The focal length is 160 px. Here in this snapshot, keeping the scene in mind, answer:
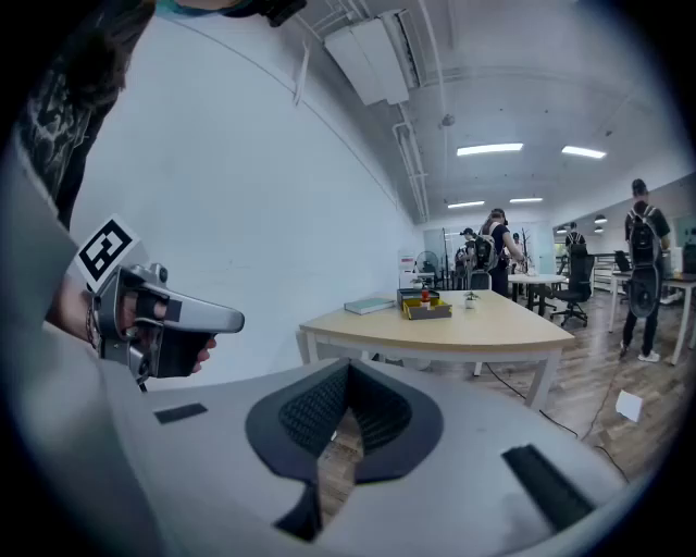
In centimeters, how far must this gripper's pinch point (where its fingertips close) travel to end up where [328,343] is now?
61.4

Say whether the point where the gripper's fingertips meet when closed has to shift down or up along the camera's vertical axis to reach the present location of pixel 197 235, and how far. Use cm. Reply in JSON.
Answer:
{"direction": "up", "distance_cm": 18.1}

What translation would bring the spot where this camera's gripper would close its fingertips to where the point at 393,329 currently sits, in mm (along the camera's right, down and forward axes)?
(179, 153, 498)

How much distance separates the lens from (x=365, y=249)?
157.7 cm

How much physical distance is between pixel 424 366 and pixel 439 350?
1.288m

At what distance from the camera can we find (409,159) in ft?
8.015

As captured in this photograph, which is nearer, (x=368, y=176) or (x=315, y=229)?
(x=315, y=229)

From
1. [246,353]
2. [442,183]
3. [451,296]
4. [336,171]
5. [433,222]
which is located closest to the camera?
[246,353]

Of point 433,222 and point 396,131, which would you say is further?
point 433,222

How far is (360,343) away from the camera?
0.579 meters

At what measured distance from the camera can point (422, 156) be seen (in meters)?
3.270

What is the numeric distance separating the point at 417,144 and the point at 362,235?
2.031 m

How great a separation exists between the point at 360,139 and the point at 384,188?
0.883 m

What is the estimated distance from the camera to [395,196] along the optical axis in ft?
10.461

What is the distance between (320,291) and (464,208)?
5.939m

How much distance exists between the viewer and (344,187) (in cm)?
127.6

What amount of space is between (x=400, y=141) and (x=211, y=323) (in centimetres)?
295.8

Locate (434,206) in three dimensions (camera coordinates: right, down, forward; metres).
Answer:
(2.980, -2.413, 5.062)

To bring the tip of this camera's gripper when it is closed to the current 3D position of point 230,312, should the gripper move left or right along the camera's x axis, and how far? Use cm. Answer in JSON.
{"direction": "left", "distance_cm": 10.8}

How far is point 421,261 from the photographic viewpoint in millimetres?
5402

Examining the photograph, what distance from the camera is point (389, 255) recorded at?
237.0 cm

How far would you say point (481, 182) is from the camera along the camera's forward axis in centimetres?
398.3

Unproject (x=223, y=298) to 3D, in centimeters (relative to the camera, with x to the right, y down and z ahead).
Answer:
(-42.4, 7.8, 47.5)

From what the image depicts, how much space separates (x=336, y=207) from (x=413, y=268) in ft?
6.929

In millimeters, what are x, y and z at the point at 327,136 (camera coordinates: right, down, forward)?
(-167, -1133, 1094)

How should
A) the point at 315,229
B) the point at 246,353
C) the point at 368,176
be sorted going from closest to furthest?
the point at 246,353 → the point at 315,229 → the point at 368,176

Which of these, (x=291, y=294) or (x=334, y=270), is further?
(x=334, y=270)
